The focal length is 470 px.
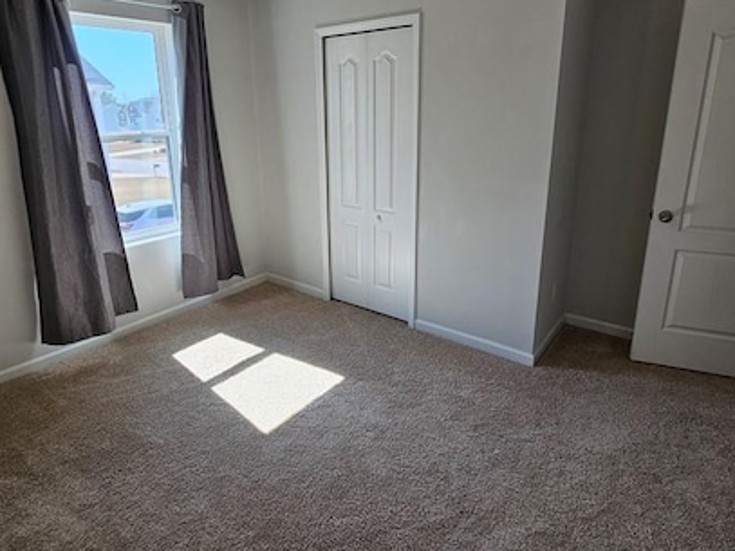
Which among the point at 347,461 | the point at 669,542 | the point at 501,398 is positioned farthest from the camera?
the point at 501,398

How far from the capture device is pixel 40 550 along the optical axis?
5.56ft

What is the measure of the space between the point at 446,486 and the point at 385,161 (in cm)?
195

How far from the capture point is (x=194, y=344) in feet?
10.1

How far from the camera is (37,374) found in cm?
271

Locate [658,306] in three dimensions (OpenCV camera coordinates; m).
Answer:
(1.65, 0.16, 2.79)

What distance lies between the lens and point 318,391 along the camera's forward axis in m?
2.60

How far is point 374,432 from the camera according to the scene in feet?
7.54

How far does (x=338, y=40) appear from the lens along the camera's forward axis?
3009 millimetres

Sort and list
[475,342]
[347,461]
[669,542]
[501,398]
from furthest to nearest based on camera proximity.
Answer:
1. [475,342]
2. [501,398]
3. [347,461]
4. [669,542]

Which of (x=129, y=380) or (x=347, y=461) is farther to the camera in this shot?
(x=129, y=380)

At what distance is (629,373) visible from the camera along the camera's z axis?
2.77 metres

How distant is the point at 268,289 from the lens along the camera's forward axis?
395 centimetres

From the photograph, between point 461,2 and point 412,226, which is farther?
point 412,226

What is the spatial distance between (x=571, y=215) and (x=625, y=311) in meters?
0.71

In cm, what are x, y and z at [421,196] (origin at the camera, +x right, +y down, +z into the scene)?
(34, -52, 296)

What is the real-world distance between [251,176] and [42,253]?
1693 mm

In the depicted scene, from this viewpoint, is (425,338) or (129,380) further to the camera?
(425,338)

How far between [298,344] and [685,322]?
2.26 metres

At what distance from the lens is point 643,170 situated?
9.29ft

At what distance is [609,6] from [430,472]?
8.89ft

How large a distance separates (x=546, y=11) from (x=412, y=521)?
7.78 ft

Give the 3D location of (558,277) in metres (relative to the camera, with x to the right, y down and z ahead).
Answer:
(1.22, -0.01, 3.08)
